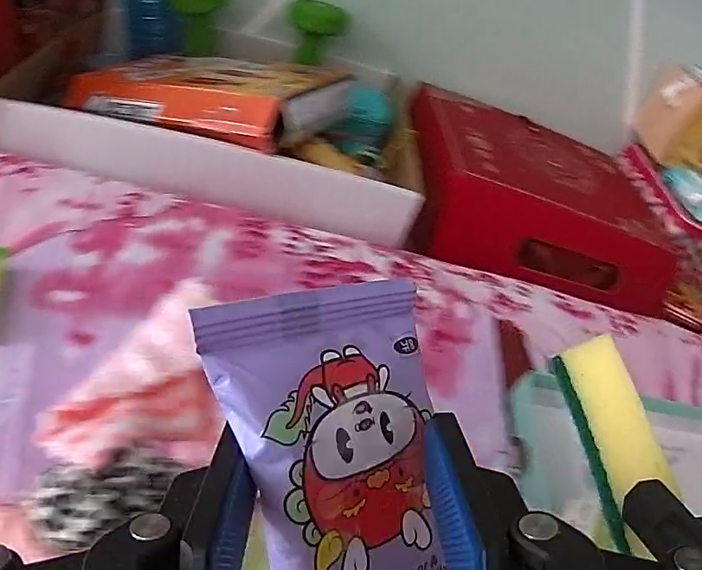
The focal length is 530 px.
Roughly how far is the pink-red cloth at x=141, y=399 from the white box at x=202, y=165 in the actual scene (meters)? Return JSON.

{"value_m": 0.254}

How far from the camera would you say the red box at x=539, y=208 is (meters)? Return JSON.

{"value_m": 0.521}

How far off is the white box at x=202, y=165 from whoever took this picture (meters)? Return JSON.

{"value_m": 0.417}

Please tell me the depth of the black-and-white scrunchie at x=89, y=498 as seen from the camera. Report lengths in meters. Return JSON.

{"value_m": 0.165}

Between the red box at x=539, y=208 and the purple baby wipes pack at x=349, y=477, what's the distance (meters)? Return JSON.

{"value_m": 0.469}

please estimate depth for the sponge at x=617, y=433
Report lengths in meters. Return JSON.

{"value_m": 0.178}

Say the depth of the pink-red cloth at x=141, y=399. Report lengths in meters. Return JSON.

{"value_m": 0.213}

